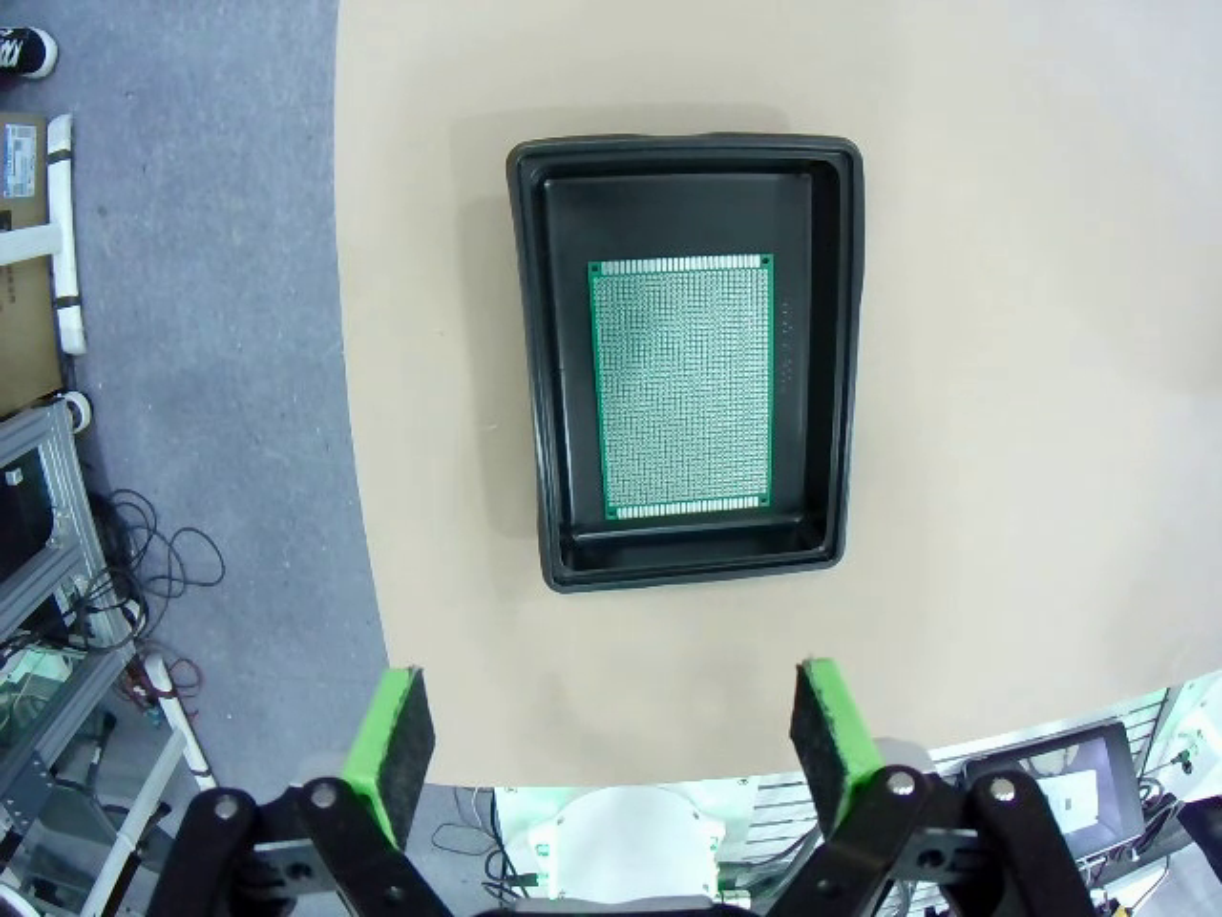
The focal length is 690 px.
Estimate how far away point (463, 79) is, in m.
0.247
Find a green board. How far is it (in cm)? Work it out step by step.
Position in the image: (684, 388)
Endpoints: (679, 256), (695, 512)
Apparent size = √((695 − 679)² + (512 − 256)²) = 256 px
True size ≈ 11.8 cm
Depth = focal length × true size ÷ apparent size = 690 × 11.8 ÷ 256 = 31.8 cm
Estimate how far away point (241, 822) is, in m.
0.089
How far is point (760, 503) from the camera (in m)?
0.323
